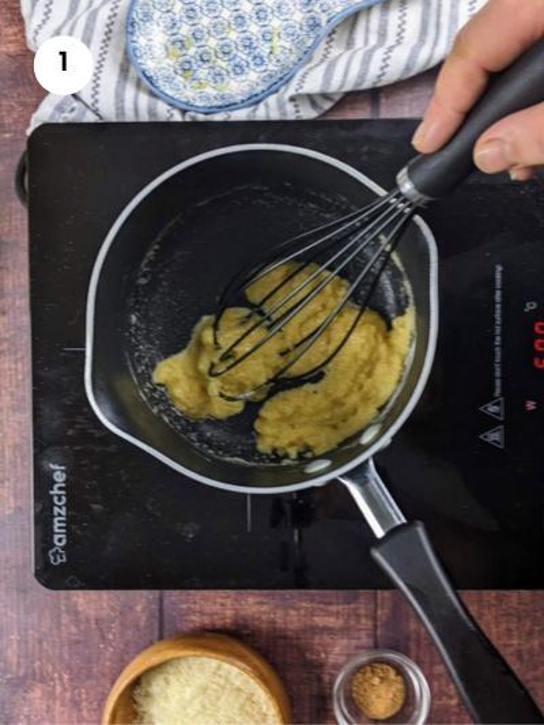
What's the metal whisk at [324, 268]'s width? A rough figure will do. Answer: 0.06 m.
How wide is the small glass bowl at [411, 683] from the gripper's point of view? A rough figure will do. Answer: 0.06 m.
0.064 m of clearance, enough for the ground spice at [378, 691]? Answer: Yes.
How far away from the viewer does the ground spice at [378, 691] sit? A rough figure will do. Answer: 0.85 m.
